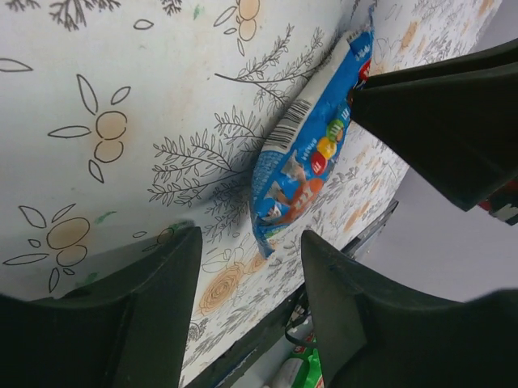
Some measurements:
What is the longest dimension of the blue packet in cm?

11.7

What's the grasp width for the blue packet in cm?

3.2

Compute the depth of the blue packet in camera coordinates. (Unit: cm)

14.0

